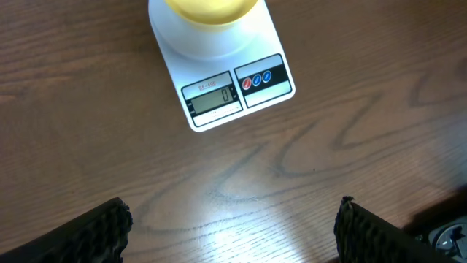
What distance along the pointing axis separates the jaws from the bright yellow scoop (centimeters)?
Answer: 24.3
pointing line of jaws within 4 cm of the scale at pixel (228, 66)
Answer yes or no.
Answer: Yes
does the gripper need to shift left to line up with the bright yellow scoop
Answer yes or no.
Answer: Yes
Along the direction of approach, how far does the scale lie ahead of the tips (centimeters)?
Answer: 24.4
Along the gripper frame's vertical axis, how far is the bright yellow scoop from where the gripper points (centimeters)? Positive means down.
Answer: -7.6
